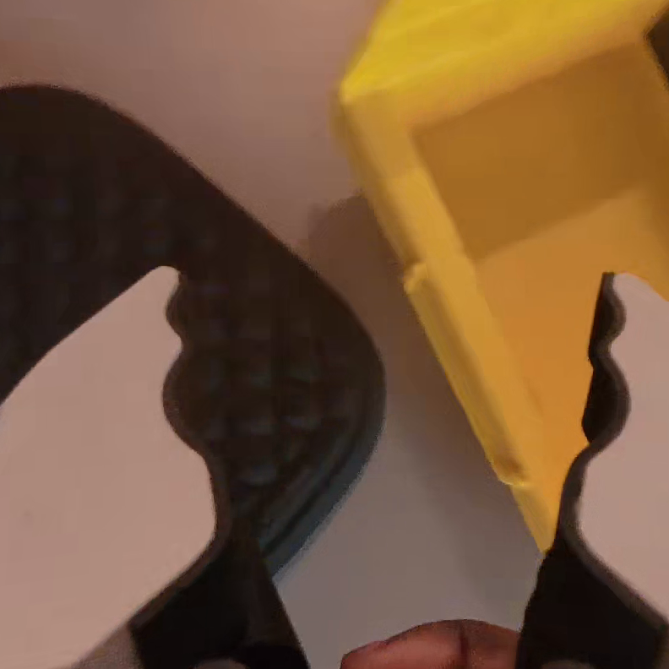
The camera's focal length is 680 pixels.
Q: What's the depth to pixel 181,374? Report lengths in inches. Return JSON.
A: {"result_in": 3.9}
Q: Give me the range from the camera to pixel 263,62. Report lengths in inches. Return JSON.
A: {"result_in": 10.5}
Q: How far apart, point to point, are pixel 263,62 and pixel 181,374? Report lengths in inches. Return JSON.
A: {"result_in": 7.9}
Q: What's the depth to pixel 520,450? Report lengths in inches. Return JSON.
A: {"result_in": 8.2}
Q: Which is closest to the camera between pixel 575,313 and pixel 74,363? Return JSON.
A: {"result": "pixel 74,363"}
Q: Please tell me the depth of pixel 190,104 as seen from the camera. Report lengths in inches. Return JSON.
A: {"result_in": 10.3}
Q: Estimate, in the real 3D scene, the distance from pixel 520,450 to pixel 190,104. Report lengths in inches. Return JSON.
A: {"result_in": 6.9}
